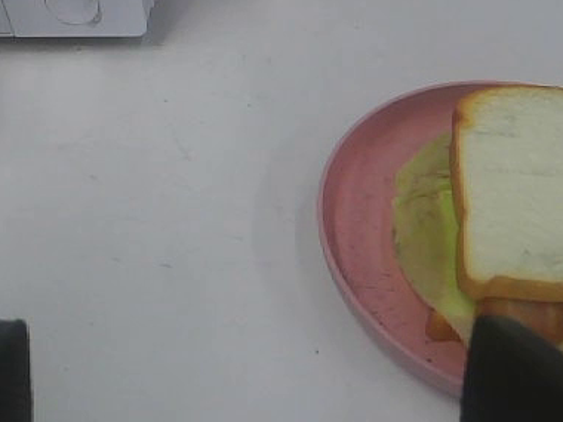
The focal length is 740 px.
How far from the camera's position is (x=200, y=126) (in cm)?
48.4

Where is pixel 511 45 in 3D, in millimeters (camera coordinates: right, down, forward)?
(165, -119, 538)

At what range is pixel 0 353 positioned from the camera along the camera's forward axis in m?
0.104

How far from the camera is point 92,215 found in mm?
439

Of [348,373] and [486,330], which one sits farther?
[348,373]

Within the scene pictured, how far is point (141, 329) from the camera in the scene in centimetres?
39.5

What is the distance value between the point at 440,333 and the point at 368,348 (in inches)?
1.48

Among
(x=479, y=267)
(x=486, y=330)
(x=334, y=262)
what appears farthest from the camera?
(x=334, y=262)

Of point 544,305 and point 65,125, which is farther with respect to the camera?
point 65,125

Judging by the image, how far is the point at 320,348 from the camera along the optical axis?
0.391 metres

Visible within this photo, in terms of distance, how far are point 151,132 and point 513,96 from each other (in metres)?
0.224

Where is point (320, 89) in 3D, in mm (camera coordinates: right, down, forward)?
(27, -84, 507)

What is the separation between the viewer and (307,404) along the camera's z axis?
37.3cm

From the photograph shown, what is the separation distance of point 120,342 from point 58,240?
0.259 feet

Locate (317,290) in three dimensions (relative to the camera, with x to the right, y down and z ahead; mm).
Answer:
(20, 44, 411)

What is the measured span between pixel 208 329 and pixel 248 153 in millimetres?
126

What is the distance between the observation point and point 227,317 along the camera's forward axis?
1.314 feet

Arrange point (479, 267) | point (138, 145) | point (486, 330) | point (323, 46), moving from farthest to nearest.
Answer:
point (323, 46), point (138, 145), point (479, 267), point (486, 330)

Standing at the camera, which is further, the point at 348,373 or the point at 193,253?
the point at 193,253

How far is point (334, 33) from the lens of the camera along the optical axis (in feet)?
1.780

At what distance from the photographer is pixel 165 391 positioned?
0.375 m

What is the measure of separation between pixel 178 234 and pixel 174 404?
0.338ft

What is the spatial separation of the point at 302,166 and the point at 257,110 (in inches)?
2.27
